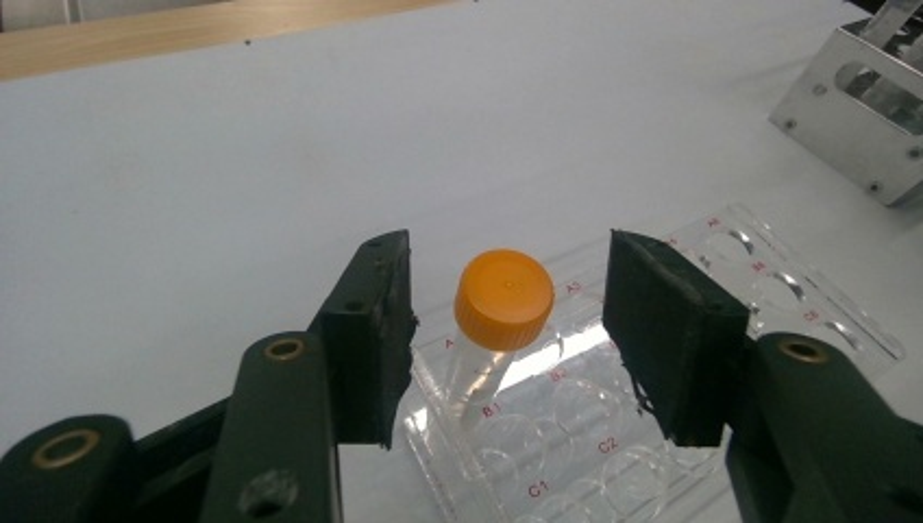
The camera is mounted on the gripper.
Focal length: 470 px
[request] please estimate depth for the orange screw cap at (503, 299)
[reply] About 10.1 cm from the camera.
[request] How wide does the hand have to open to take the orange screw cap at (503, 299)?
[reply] Around 2.1 cm, I'd say.
